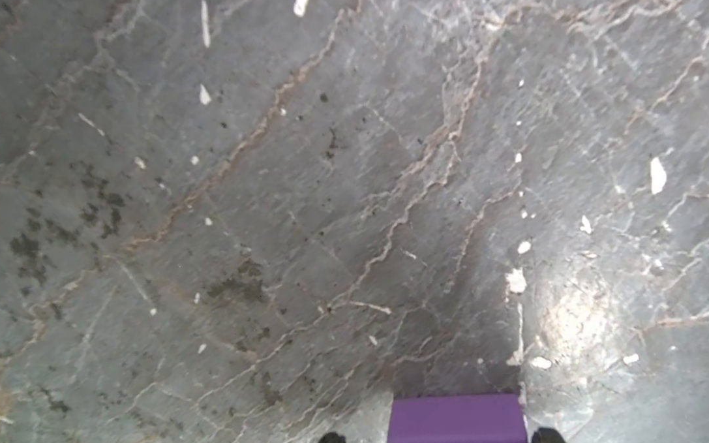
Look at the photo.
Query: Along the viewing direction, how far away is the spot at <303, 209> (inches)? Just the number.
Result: 3.9
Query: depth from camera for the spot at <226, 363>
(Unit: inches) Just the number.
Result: 4.4
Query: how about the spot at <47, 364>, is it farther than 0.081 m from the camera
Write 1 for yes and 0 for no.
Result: 1
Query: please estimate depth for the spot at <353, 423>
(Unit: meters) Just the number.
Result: 0.110
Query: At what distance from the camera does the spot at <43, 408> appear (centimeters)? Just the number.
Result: 12.4
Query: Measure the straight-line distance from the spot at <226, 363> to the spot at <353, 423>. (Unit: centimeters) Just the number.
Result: 3.3
